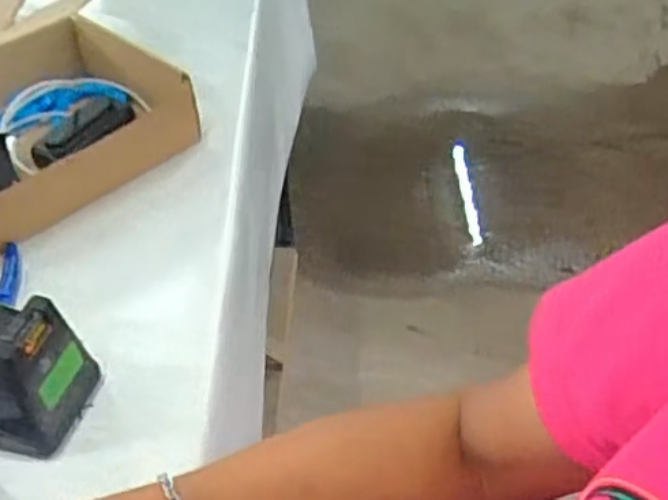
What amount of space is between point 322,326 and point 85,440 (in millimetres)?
1075

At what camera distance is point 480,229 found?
5.932 feet

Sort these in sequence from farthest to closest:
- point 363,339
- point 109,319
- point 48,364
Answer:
1. point 363,339
2. point 109,319
3. point 48,364

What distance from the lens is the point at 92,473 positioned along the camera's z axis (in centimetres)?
48.7

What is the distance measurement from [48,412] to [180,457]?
0.090 m

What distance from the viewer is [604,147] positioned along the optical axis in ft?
6.178

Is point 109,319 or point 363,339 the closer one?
point 109,319

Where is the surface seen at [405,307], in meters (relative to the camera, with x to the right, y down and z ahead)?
(0.150, 0.125, 1.607)

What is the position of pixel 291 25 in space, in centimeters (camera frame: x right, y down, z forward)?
(-6.9, -35.3, 124.2)

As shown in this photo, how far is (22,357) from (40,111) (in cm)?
40.5

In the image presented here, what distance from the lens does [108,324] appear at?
0.580 m

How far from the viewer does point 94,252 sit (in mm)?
635

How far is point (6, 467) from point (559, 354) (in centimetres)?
36.6

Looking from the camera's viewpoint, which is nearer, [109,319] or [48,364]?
[48,364]

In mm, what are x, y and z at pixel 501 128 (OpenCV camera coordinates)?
(422, -302, 1973)

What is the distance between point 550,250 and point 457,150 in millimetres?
406

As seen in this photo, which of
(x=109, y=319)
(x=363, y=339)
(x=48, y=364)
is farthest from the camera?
(x=363, y=339)

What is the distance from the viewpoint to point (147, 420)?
1.684 feet

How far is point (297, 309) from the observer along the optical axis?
1.546 metres

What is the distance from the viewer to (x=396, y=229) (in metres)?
1.747

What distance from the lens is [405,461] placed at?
38.7cm

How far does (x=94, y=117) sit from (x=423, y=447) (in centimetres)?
50.0
